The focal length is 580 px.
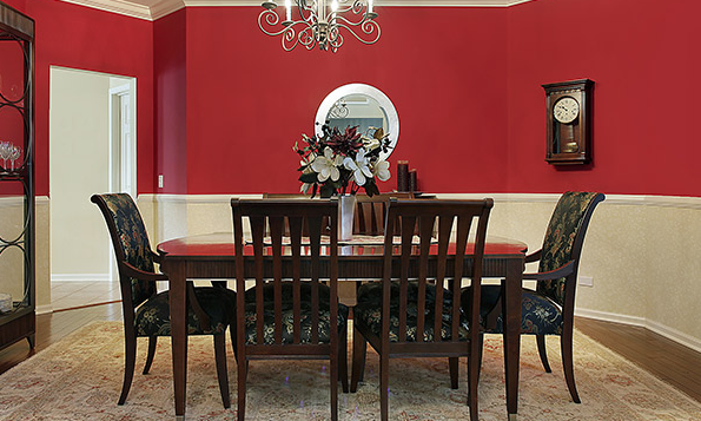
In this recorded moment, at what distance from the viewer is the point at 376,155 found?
2.83 meters

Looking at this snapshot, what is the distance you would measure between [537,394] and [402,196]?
6.58 ft

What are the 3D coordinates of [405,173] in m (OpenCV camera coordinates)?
(0.46, -0.31, 4.90)

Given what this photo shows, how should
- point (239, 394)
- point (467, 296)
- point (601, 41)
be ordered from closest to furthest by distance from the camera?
point (239, 394) → point (467, 296) → point (601, 41)

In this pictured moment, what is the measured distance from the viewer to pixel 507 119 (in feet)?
16.5

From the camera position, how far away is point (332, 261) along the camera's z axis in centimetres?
227

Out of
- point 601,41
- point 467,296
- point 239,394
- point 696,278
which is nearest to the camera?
point 239,394

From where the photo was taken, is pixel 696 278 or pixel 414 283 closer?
pixel 414 283

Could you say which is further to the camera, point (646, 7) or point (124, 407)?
point (646, 7)

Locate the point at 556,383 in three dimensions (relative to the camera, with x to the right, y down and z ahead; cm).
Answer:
(105, 88, 305)

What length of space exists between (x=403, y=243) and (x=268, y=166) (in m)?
2.92

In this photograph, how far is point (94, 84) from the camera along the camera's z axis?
5.97 meters

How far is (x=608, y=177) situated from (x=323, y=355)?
119 inches

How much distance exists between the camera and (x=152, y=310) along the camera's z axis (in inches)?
104

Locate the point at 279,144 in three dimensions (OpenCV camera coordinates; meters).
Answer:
(-0.62, -0.58, 5.03)

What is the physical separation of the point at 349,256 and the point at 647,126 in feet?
9.29

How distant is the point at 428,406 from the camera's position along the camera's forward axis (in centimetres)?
273

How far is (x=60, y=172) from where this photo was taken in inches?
235

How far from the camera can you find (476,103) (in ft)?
16.5

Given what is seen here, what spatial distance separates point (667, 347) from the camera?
3753 millimetres

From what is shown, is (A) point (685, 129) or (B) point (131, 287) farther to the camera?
(A) point (685, 129)

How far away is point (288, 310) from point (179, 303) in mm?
458

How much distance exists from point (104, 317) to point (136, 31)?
2.58 m
